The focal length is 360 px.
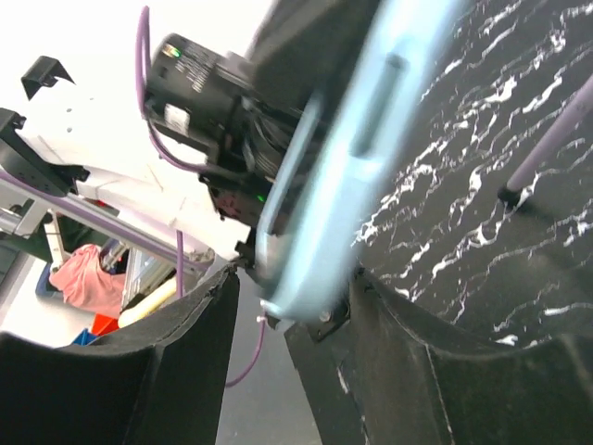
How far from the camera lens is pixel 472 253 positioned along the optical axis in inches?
15.44

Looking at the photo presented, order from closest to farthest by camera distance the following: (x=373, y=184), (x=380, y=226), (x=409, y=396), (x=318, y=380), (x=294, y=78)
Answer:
(x=409, y=396) < (x=373, y=184) < (x=294, y=78) < (x=318, y=380) < (x=380, y=226)

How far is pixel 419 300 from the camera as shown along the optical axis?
409 millimetres

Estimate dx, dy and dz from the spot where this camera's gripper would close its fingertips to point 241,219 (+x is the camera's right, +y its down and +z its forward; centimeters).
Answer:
(-4.6, -2.6, 16.0)

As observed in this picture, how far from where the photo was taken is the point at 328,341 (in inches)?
18.53

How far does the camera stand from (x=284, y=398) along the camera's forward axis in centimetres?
47.4

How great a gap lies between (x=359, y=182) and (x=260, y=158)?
0.142m

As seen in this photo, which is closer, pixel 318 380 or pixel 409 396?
pixel 409 396

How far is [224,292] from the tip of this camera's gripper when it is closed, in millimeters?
37

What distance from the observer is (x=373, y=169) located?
0.098 meters

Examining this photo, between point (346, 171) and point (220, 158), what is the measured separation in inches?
6.83

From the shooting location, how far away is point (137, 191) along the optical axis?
1.306 ft

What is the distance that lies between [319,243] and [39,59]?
14.18 inches

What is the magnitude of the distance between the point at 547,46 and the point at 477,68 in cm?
8.7

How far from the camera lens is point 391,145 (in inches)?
3.85

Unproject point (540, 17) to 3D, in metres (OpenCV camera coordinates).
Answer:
(0.333, -0.285, 0.491)

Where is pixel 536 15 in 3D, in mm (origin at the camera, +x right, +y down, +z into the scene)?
(331, -292, 497)

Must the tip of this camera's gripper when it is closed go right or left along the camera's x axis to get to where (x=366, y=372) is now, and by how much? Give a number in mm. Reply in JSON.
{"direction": "right", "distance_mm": 23}

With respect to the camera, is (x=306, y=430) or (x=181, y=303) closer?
(x=181, y=303)

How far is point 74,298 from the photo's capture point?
1243 millimetres

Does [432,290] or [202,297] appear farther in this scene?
[432,290]

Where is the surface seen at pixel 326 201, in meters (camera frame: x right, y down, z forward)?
(0.008, -0.007, 0.097)

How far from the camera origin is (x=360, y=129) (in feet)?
0.314

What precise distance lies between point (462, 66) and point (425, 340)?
23.24 inches

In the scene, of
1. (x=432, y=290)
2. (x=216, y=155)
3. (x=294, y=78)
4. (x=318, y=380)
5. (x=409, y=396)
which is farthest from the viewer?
(x=318, y=380)

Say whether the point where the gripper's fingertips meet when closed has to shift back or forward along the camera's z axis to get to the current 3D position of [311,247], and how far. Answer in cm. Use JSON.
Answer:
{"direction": "back", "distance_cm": 4.9}

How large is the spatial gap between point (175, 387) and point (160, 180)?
0.983ft
